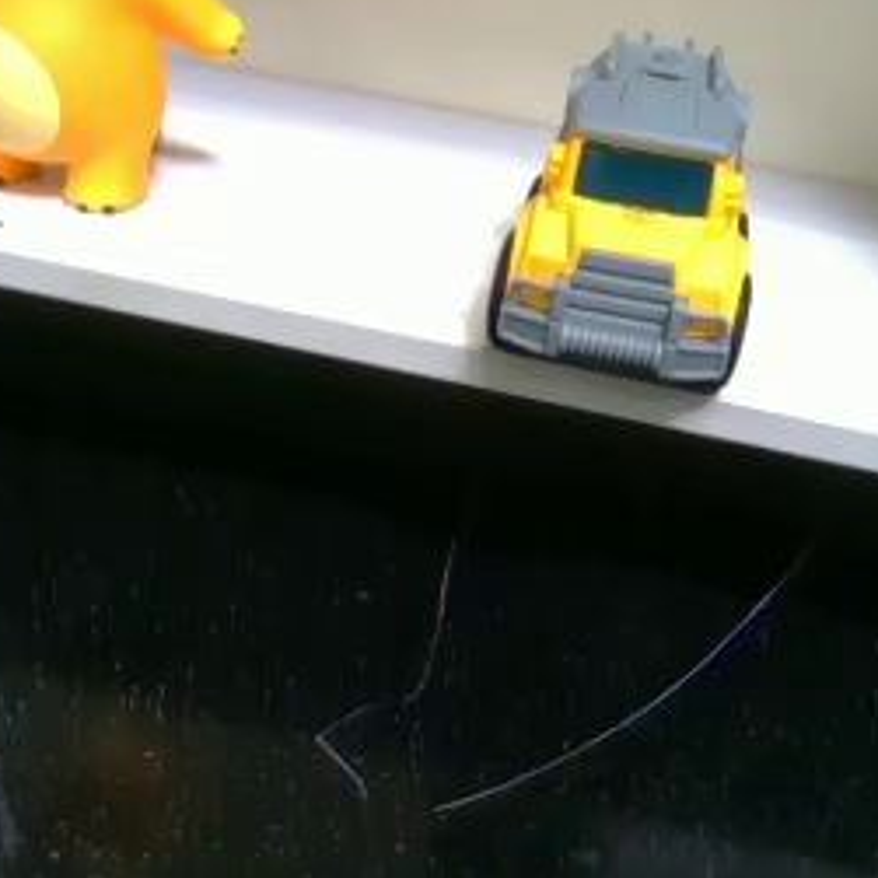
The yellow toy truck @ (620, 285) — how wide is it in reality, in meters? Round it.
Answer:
0.05
